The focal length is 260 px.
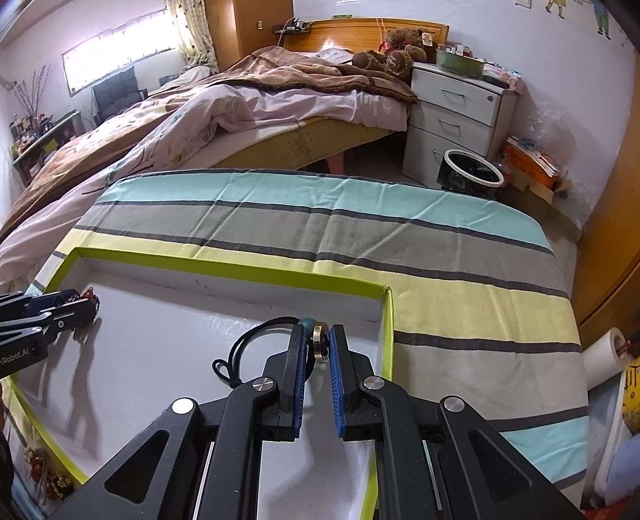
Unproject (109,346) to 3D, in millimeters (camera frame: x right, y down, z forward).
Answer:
(-152, 61, 134)

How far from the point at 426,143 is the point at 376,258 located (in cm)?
106.9

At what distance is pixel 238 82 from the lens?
0.660m

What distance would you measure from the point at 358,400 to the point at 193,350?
11.2 cm

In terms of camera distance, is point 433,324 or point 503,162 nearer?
point 433,324

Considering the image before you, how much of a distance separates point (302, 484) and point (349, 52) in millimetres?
1885

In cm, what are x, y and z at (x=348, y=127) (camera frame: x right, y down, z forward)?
(10.6, -48.3, 85.9)

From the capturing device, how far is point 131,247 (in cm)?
20.7

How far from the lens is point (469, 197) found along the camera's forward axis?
22.5 centimetres

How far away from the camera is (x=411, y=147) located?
3.530ft

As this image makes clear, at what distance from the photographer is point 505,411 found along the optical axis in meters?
0.102

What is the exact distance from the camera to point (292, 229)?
0.206 m

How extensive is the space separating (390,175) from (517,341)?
46.69 inches

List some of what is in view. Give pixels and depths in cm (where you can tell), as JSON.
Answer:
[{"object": "box", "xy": [386, 322], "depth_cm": 11.9}, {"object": "black cord bracelet", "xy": [249, 343]}, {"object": "teal bead", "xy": [306, 322]}]

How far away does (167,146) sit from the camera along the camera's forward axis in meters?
0.505

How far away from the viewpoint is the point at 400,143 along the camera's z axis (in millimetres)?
1168

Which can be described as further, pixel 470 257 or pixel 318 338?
pixel 470 257

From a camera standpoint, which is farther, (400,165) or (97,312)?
(400,165)
